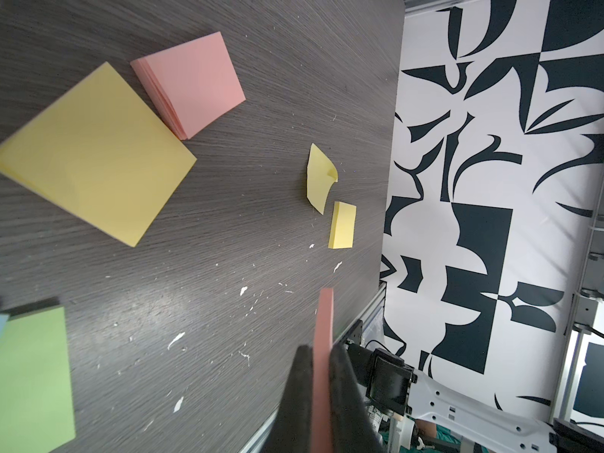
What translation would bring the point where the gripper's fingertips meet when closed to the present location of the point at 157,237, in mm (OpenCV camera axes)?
(-113, -40, 100)

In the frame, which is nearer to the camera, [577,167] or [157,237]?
[157,237]

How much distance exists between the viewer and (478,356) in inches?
26.46

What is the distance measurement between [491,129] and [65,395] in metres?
0.804

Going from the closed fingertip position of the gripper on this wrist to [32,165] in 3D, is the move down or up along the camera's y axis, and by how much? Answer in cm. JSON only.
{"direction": "up", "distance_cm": 7.5}

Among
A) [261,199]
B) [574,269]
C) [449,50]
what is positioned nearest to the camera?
[261,199]

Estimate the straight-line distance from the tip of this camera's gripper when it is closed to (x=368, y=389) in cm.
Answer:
45.6

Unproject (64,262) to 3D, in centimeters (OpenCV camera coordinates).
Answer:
(-13.8, 1.9, 15.7)

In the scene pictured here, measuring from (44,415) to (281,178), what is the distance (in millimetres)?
246

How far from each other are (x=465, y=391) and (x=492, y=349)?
14.6 centimetres

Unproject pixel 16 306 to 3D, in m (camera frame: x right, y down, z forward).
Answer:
(-0.150, 0.039, 0.144)

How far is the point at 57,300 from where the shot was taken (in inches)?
6.18

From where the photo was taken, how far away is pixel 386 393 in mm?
444

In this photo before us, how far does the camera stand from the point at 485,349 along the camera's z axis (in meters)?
0.659

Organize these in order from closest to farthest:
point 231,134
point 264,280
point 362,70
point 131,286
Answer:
1. point 131,286
2. point 231,134
3. point 264,280
4. point 362,70

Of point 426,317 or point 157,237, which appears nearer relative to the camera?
point 157,237

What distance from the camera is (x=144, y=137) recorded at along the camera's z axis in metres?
0.170

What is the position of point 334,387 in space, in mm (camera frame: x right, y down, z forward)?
(10, 43, 74)

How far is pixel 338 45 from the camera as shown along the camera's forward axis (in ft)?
1.195

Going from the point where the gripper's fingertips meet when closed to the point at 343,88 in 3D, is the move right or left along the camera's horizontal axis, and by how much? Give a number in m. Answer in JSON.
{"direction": "right", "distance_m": 0.062}

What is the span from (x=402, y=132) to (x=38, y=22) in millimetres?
731

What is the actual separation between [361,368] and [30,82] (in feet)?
1.790

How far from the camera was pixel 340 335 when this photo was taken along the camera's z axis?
0.539 meters

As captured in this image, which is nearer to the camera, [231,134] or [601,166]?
[231,134]

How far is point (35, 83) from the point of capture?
0.135m

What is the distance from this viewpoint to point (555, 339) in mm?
573

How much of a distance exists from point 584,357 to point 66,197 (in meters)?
0.895
